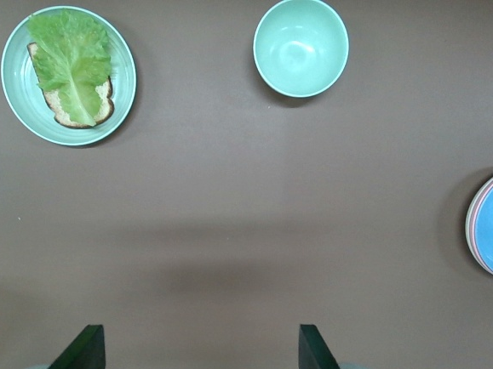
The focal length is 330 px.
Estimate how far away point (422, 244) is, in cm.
55.3
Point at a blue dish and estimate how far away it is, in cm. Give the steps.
Pixel: (300, 44)
Endpoints: (253, 48), (348, 48)
Apparent size = 348 - 253 = 95 px
True size ≈ 13.4 cm
Distance = focal length × true size / apparent size = 330 × 13.4 / 95 = 46.5 cm
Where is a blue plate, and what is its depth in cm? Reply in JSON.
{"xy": [19, 78], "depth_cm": 49.5}
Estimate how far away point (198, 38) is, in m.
0.501
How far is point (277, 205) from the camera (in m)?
0.540
